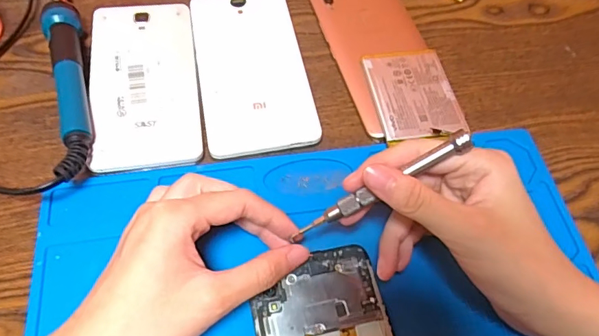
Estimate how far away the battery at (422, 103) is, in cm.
32.8
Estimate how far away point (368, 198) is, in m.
0.236
